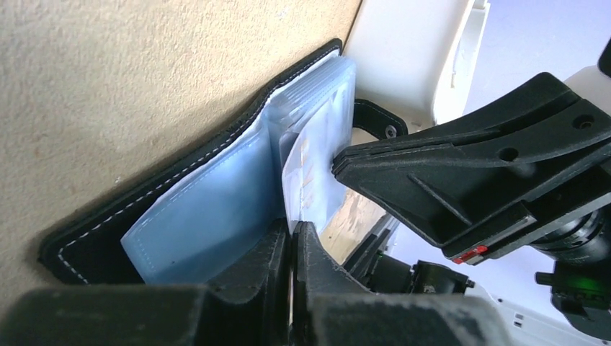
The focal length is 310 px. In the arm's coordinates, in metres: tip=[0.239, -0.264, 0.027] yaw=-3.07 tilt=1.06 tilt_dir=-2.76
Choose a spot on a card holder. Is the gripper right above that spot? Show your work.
Card holder: pixel (180, 209)
Spot straight below the gripper: (256, 210)
Error right in the image ≈ -0.048 m
Error up in the image ≈ 0.039 m
Image right, in the arm's axes = (cos(yaw), sin(yaw)) = (cos(-3.07), sin(-3.07)) = (-0.997, -0.072)
Image up, in the arm's axes = (-sin(yaw), cos(yaw)) = (0.072, -0.997)
Move = error right * image right + error up * image up = -0.048 * (-0.997, -0.072) + 0.039 * (0.072, -0.997) = (0.051, -0.035) m
New position = tip + move = (0.239, -0.264) + (0.051, -0.035) = (0.290, -0.299) m
Length of the move = sqrt(0.051^2 + (-0.035)^2) = 0.062 m
Lined up (within 0.02 m)? 0.062 >= 0.02, so no
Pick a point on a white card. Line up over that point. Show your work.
White card: pixel (308, 170)
Spot straight below the gripper: (256, 210)
Error right in the image ≈ 0.014 m
Error up in the image ≈ 0.023 m
Image right, in the arm's axes = (cos(yaw), sin(yaw)) = (cos(-3.07), sin(-3.07)) = (-0.997, -0.072)
Image up, in the arm's axes = (-sin(yaw), cos(yaw)) = (0.072, -0.997)
Move = error right * image right + error up * image up = 0.014 * (-0.997, -0.072) + 0.023 * (0.072, -0.997) = (-0.012, -0.024) m
New position = tip + move = (0.239, -0.264) + (-0.012, -0.024) = (0.227, -0.288) m
Length of the move = sqrt((-0.012)^2 + (-0.024)^2) = 0.027 m
Lined up already (within 0.02 m)? 0.027 >= 0.02, so no
